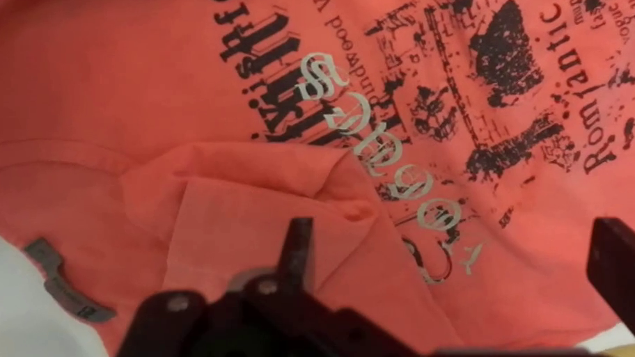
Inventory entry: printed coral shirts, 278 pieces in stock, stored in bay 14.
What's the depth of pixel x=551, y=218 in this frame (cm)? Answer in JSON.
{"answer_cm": 29.4}
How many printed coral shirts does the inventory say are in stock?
The inventory lists 278 pieces in stock.
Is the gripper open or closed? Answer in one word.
Open
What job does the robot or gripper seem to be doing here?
It seems to be folding or arranging a piece of clothing.
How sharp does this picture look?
Slightly soft and blurry
